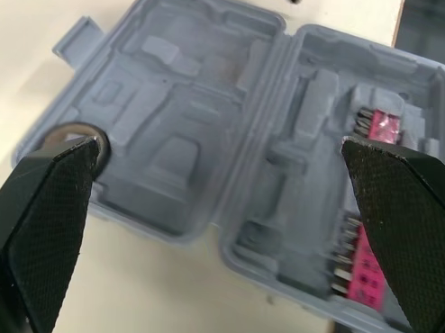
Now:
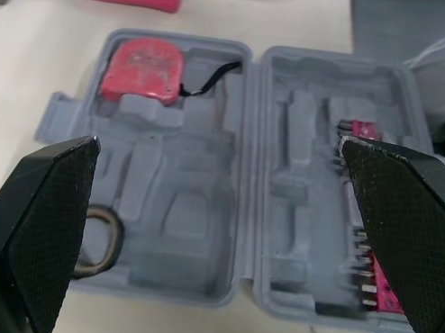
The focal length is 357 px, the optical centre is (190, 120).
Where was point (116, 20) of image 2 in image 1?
out of view
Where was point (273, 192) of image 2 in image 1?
[269, 159]
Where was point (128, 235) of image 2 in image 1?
[113, 159]
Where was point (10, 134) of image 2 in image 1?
[36, 52]
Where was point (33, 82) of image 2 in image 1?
[71, 13]
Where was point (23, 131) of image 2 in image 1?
[49, 52]
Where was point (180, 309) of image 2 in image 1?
[141, 240]
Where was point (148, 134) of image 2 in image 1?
[160, 77]
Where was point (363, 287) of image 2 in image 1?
[337, 271]
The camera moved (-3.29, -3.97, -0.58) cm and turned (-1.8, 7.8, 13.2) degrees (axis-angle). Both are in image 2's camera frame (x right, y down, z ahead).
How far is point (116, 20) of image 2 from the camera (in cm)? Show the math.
In image 1: out of view, so can't triangulate
Estimated depth ~ 33.0 cm
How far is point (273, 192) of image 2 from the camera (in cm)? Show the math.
In image 1: (269, 159)
Lens distortion: small
Without the rotation = (269, 159) rotated by (1.8, -7.8, -13.2) degrees = (225, 134)
Shift in y = 134 - 192 = -58 px
Pixels from centre = 134 - 120 = 14 px
Depth = (focal length * move down - pixels from centre * move ahead) / shift = (357 * (-3.97) - 14 * (-0.58)) / (-58) = (-1417.29 - (-8.12)) / (-58) = -1409.17 / (-58) = 24.3 cm
